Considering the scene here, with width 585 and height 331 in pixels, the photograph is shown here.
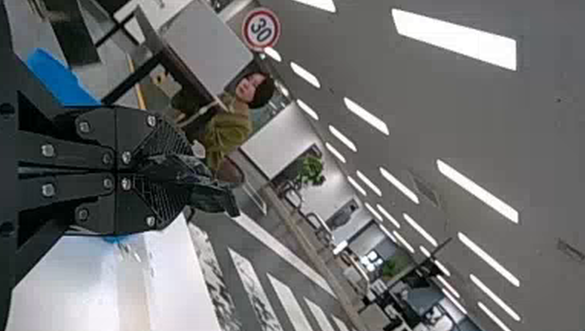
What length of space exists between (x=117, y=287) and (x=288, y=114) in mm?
7256

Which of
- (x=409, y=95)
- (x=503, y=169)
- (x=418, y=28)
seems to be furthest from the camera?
(x=409, y=95)

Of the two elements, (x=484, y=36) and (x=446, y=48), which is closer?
(x=484, y=36)

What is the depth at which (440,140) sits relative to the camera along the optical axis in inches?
161.81

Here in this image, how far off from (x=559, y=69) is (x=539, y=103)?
37.6 centimetres

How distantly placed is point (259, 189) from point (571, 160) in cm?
571.1

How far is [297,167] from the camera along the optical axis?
24.821ft

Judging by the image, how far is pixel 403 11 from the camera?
2.934 meters

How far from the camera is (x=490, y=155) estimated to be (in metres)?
3.440

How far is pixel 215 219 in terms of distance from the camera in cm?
364.8

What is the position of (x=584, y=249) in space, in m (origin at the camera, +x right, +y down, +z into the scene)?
(2.865, 0.821, 3.203)

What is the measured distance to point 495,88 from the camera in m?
2.733

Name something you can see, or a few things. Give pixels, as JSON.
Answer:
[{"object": "packet", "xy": [202, 189]}]

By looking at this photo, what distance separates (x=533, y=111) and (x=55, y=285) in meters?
3.105

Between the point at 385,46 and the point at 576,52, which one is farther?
the point at 385,46

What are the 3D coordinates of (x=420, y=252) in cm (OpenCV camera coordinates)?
(297.5, 201.7, 766.8)

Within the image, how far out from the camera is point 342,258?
752.7cm

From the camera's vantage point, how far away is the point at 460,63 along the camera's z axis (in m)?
2.888
